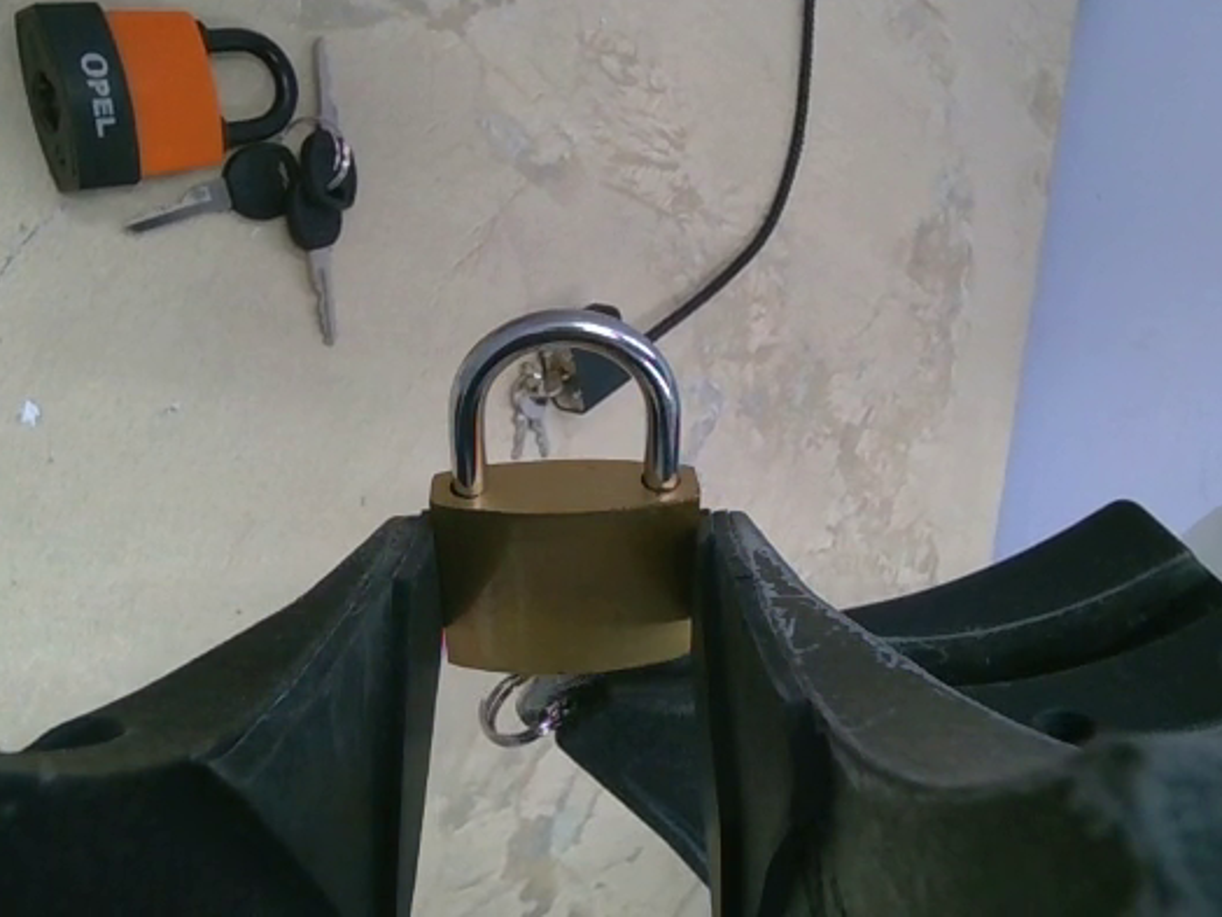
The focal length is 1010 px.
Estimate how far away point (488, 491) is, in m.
0.137
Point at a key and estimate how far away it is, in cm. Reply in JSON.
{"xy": [253, 183], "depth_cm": 29.6}
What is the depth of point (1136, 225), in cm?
71.9
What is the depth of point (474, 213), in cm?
36.3
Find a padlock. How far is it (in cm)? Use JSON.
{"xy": [567, 530], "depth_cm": 13.4}
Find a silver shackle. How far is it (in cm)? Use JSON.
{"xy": [588, 332], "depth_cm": 12.3}
